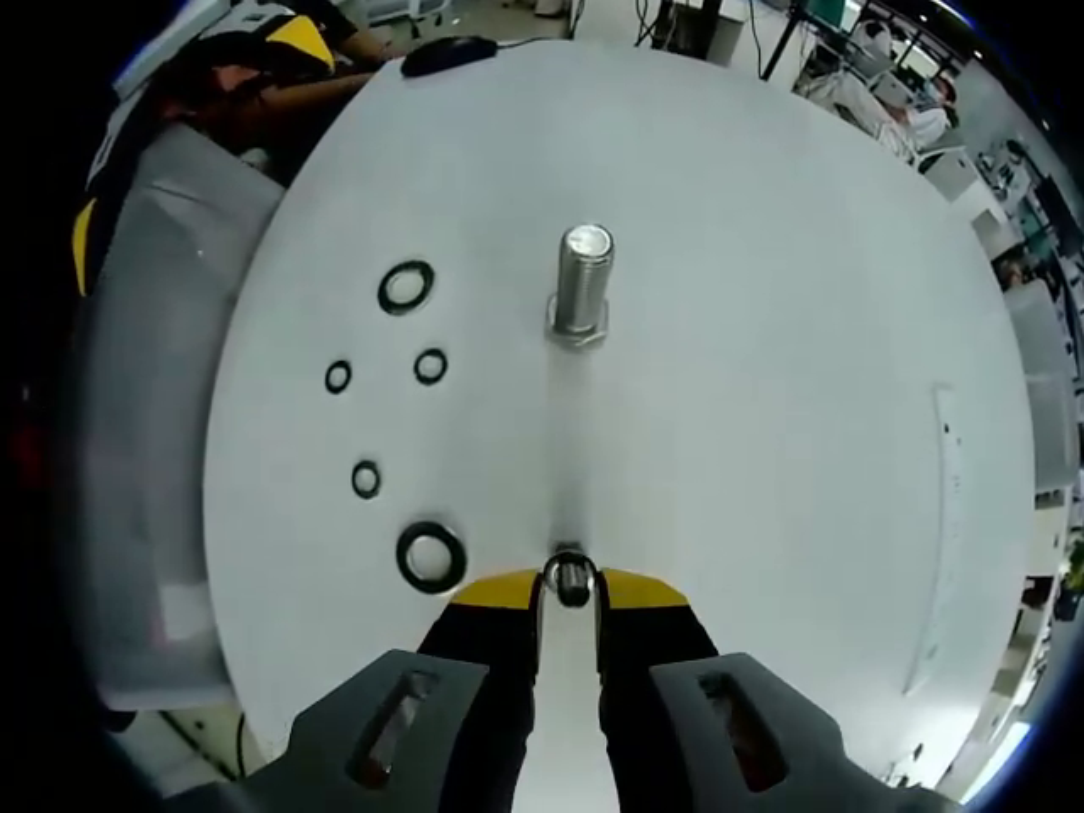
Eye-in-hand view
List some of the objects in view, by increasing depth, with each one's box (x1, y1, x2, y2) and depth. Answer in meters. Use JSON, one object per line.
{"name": "silver metal bolt", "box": [544, 544, 595, 608], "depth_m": 0.119}
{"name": "silver metal bolt", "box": [547, 224, 615, 349], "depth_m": 0.147}
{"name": "black rubber ring", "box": [396, 522, 467, 595], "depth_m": 0.150}

